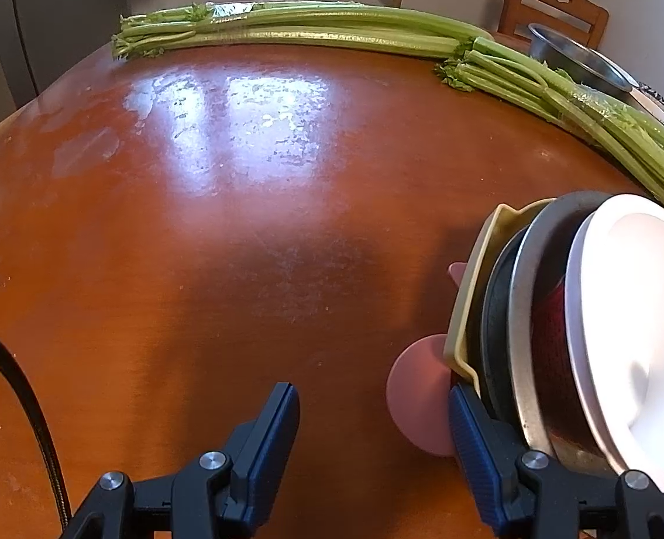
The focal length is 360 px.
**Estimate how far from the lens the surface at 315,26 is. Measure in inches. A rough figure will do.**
The depth is 12 inches.

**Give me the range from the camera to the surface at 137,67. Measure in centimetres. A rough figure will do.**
That's 29 centimetres.

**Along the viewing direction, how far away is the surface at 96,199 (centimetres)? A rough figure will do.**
About 19 centimetres from the camera.

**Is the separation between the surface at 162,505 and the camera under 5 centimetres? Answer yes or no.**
no

